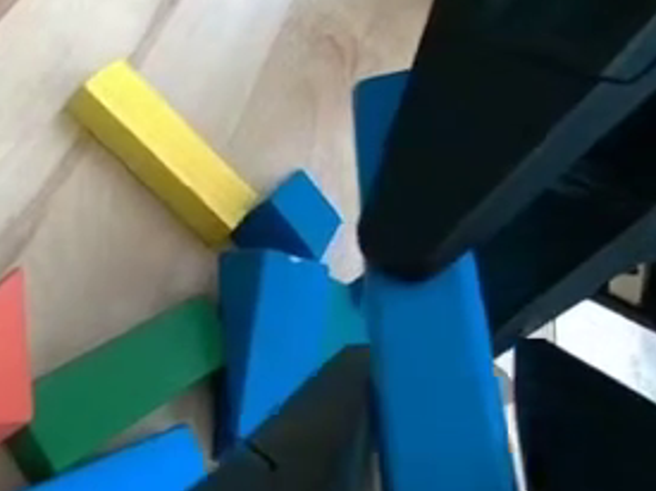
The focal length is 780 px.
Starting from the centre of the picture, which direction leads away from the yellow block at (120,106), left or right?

right

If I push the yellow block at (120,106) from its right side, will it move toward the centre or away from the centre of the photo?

away from the centre

